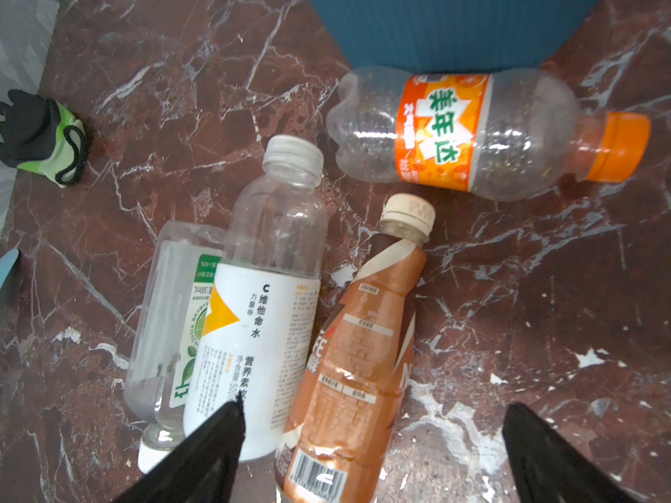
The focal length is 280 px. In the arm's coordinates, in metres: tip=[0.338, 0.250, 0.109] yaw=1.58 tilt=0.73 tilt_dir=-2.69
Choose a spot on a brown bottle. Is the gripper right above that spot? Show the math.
Brown bottle: at (331, 449)
Spot straight below the gripper: (409, 375)
Offset right in the picture ≈ -0.032 m
Offset up in the picture ≈ -0.029 m
Picture right, in the arm's axes = (cos(yaw), sin(yaw)) = (cos(1.58), sin(1.58)) = (-0.009, 1.000)
Picture up, in the arm's axes = (-sin(yaw), cos(yaw)) = (-1.000, -0.009)
Move = offset right × picture right + offset up × picture up = -0.032 × (-0.009, 1.000) + (-0.029) × (-1.000, -0.009) = (0.029, -0.032) m
New position = tip + move = (0.338, 0.250) + (0.029, -0.032) = (0.367, 0.218) m
Length of the move = √(0.029² + (-0.032)²) = 0.043 m
Lined up (within 0.02 m)? 0.043 ≥ 0.02, so no
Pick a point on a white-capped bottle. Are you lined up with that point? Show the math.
White-capped bottle: at (259, 323)
Spot straight below the gripper: (409, 375)
Offset right in the picture ≈ -0.079 m
Offset up in the picture ≈ 0.026 m
Picture right, in the arm's axes = (cos(yaw), sin(yaw)) = (cos(1.58), sin(1.58)) = (-0.009, 1.000)
Picture up, in the arm's axes = (-sin(yaw), cos(yaw)) = (-1.000, -0.009)
Move = offset right × picture right + offset up × picture up = -0.079 × (-0.009, 1.000) + 0.026 × (-1.000, -0.009) = (-0.025, -0.079) m
New position = tip + move = (0.338, 0.250) + (-0.025, -0.079) = (0.313, 0.171) m
Length of the move = √((-0.025)² + (-0.079)²) = 0.083 m
Lined up (within 0.02 m)? 0.083 ≥ 0.02, so no
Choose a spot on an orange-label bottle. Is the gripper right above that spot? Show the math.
Orange-label bottle: at (440, 109)
Spot straight below the gripper: (409, 375)
Offset right in the picture ≈ 0.026 m
Offset up in the picture ≈ 0.124 m
Picture right, in the arm's axes = (cos(yaw), sin(yaw)) = (cos(1.58), sin(1.58)) = (-0.009, 1.000)
Picture up, in the arm's axes = (-sin(yaw), cos(yaw)) = (-1.000, -0.009)
Move = offset right × picture right + offset up × picture up = 0.026 × (-0.009, 1.000) + 0.124 × (-1.000, -0.009) = (-0.124, 0.025) m
New position = tip + move = (0.338, 0.250) + (-0.124, 0.025) = (0.214, 0.275) m
Length of the move = √((-0.124)² + 0.025²) = 0.126 m
Lined up (within 0.02 m)? 0.126 ≥ 0.02, so no
